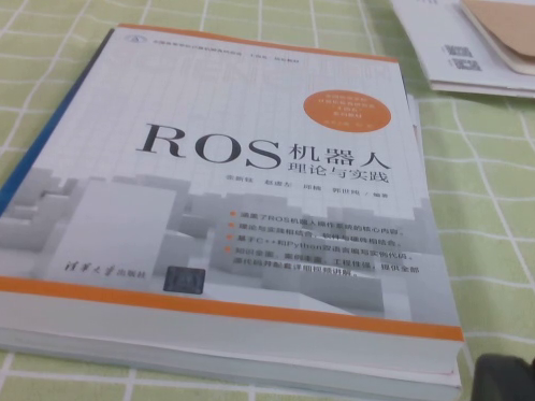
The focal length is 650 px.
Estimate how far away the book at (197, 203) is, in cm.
30.0
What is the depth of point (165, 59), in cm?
40.7
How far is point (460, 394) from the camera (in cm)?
25.3
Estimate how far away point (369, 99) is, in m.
0.382
